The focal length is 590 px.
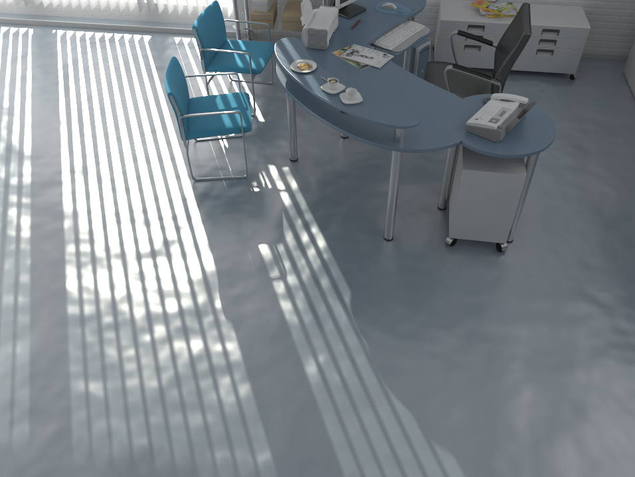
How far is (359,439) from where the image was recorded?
9.19 feet

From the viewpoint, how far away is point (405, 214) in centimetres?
394

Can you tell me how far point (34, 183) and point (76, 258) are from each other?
0.89 m

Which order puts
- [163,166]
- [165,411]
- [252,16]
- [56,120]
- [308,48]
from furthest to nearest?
1. [252,16]
2. [56,120]
3. [163,166]
4. [308,48]
5. [165,411]

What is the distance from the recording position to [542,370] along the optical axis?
120 inches

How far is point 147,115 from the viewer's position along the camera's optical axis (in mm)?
4830

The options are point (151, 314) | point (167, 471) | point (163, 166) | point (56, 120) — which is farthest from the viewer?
point (56, 120)

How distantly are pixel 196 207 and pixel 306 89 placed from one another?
117 centimetres

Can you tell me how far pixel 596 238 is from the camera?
3.75 m

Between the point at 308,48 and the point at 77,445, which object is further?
the point at 308,48

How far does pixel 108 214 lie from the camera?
3.97m

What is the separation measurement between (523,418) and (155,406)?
181 cm

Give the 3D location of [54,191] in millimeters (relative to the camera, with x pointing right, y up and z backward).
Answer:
(-1842, 326, -4144)

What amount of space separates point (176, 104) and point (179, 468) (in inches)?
86.8

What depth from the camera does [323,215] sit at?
394 cm

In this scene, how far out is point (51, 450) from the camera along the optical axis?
2786mm

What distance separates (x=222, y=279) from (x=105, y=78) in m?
2.74

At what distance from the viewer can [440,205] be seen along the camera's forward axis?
3.95 metres

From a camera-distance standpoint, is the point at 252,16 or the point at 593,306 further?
the point at 252,16

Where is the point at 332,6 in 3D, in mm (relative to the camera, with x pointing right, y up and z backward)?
(106, 1633, -4158)

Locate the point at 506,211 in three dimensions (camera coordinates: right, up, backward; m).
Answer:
(1.11, 0.16, -3.45)

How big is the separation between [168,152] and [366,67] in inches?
64.9

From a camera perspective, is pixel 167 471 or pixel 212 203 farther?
pixel 212 203
